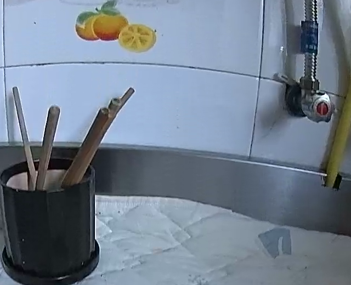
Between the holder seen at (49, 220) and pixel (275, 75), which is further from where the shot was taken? Pixel (275, 75)
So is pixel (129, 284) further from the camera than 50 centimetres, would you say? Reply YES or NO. NO
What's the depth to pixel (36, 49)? Approximately 41.2 centimetres
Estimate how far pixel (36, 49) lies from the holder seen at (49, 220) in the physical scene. Approximately 24.1 centimetres
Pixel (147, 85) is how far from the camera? Approximately 43.1 centimetres
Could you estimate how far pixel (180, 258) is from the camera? Approximately 38.9 centimetres
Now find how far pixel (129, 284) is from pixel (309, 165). Approximately 30.1 centimetres
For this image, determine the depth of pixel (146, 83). Approximately 43.0 centimetres
